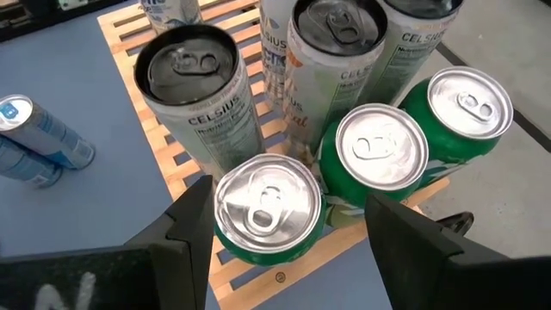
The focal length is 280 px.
> Tell me how far into the scene the upright green can at (268, 211) sits, measured from the camera. In centimetres, please.
14.0
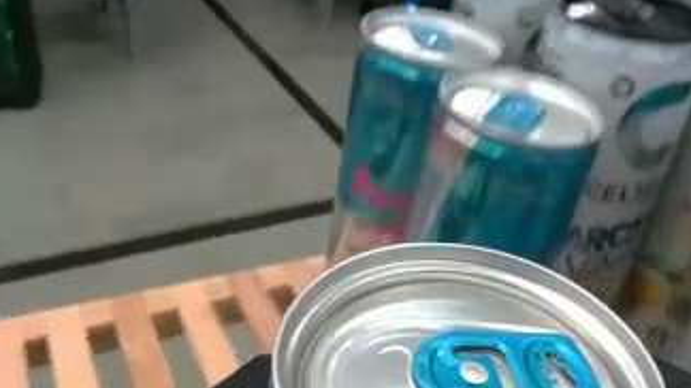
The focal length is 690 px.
> Tell me how far into the scene the point at (242, 303) sits, measured from the camera. In centimetres, please.
33.0
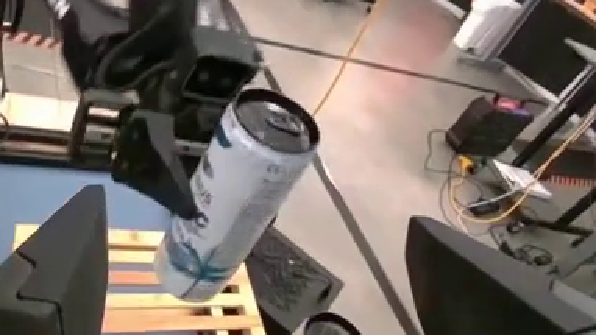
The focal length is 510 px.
> Tell me how far into the scene the white can at (237, 187) sits, measured from the camera. In centimetres, please.
29.3
